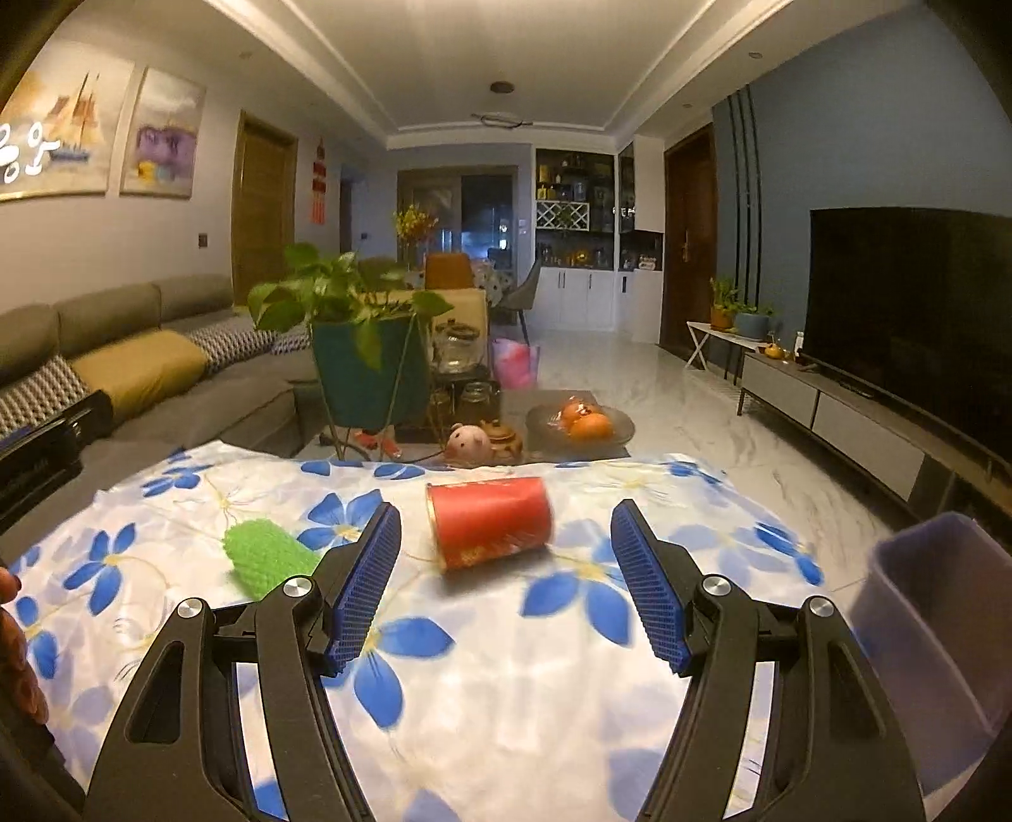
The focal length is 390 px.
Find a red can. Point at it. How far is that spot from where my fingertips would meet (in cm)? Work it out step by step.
Where the fingertips would meet: pixel (506, 523), depth ≈ 12.9 cm
Red can: pixel (490, 521), depth ≈ 24.9 cm
Forward = object depth − fingertip depth = 24.9 − 12.9 = 12.0 cm
Right of the fingertips ≈ -1.0 cm
Down from the fingertips ≈ 3.2 cm
Total distance = √(forward² + right² + down²) = √(12.0² + (-1.0)² + 3.2²) = 12.5 cm
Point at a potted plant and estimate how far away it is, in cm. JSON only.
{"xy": [360, 353], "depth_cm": 40.9}
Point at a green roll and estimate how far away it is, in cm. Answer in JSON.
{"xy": [265, 557], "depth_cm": 21.3}
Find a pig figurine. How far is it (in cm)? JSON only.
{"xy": [468, 442], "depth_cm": 62.4}
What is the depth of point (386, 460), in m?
0.73
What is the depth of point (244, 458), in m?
0.42
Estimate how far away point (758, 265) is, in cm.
221.1
